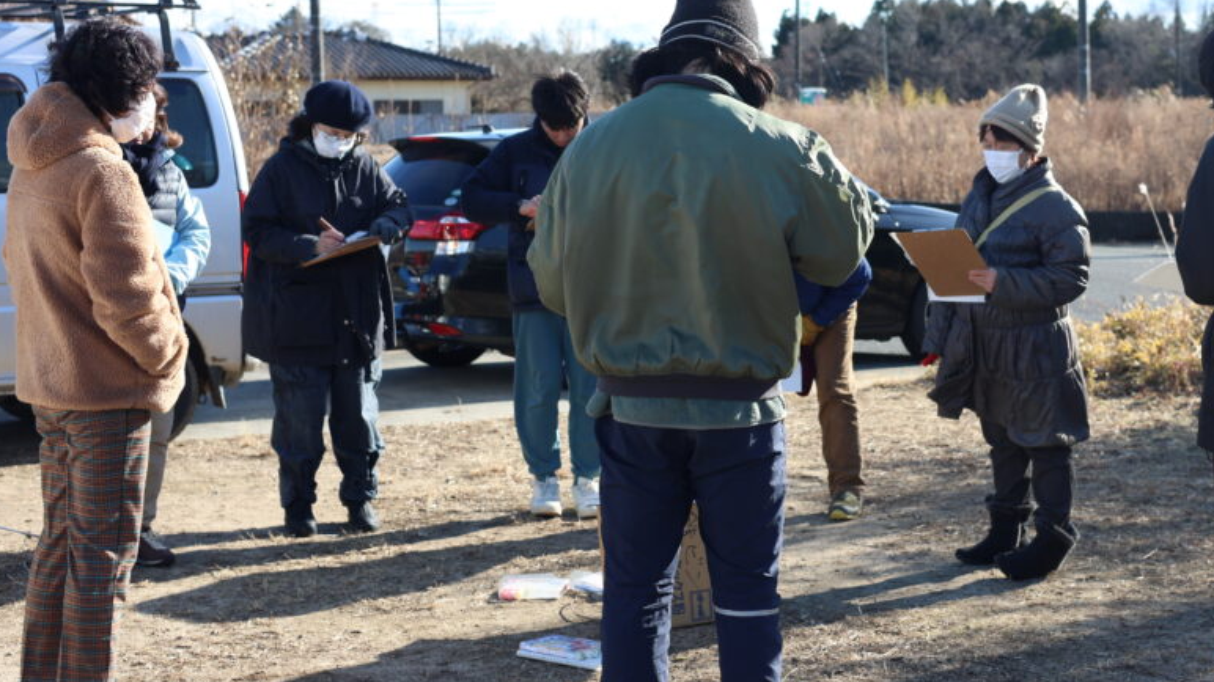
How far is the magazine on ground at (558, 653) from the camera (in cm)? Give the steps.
Edge pixels: (519, 643), (601, 660)
True size ≈ 26.9 cm
Size in pixels = sqrt((601 - 519)^2 + (660 - 643)^2) = 84 px
Focal length ≈ 1590 px
Distance = focal length * true size / size in pixels = 1590 * 26.9 / 84 = 509.2 cm
